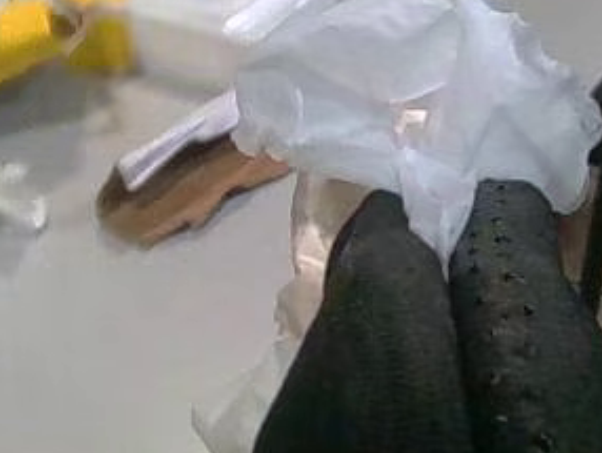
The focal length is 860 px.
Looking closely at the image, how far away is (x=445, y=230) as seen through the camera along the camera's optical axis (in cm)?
8.8

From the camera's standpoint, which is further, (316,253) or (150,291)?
(150,291)

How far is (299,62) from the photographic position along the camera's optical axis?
0.101m

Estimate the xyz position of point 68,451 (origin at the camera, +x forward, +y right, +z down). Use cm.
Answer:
(24.7, -6.4, 6.2)

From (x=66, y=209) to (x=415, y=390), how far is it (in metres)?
0.304

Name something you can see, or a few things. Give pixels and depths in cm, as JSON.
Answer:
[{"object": "crumpled white wrapper", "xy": [409, 91], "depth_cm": 9.7}]

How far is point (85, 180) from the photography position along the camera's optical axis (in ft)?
1.211

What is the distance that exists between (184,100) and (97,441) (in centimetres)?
21.7

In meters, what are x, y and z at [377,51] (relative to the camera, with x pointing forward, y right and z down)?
(0.098, 0.009, -0.020)

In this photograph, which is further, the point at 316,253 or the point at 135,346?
the point at 135,346

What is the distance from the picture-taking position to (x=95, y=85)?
0.444 metres

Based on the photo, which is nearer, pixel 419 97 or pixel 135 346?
pixel 419 97

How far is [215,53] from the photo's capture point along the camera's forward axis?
0.409 m

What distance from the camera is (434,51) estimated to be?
97 millimetres

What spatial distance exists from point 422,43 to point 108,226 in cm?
25.5

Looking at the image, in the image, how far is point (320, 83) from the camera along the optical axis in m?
0.100

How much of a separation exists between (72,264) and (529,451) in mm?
277

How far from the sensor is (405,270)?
78 millimetres
